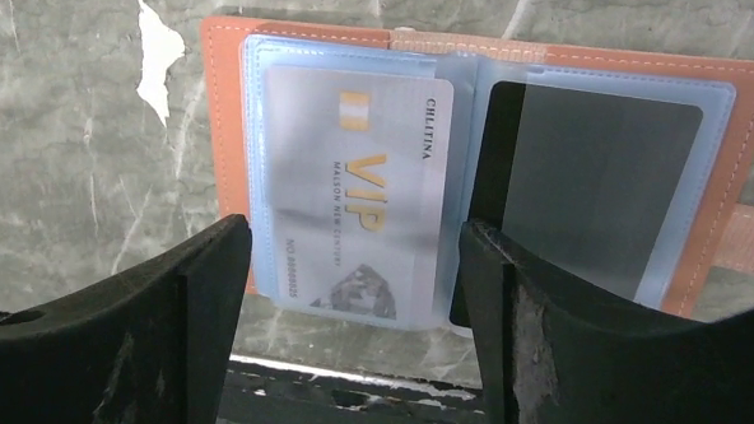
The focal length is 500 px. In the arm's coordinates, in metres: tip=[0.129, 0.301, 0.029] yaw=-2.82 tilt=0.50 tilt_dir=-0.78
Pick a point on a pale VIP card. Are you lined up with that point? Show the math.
Pale VIP card: at (357, 140)
Going straight down, the gripper lands at: (368, 214)
Error right in the image ≈ -0.003 m
Error up in the image ≈ 0.024 m
Image right, in the arm's axes = (cos(yaw), sin(yaw)) = (cos(-2.82), sin(-2.82)) = (-0.949, -0.316)
Image up, in the arm's axes = (-sin(yaw), cos(yaw)) = (0.316, -0.949)
Move = error right × image right + error up × image up = -0.003 × (-0.949, -0.316) + 0.024 × (0.316, -0.949) = (0.010, -0.022) m
Goal = tip + move = (0.129, 0.301) + (0.010, -0.022) = (0.139, 0.279) m
Distance to move = √(0.010² + (-0.022)²) = 0.024 m
Lined up (within 0.02 m)? 0.024 ≥ 0.02, so no
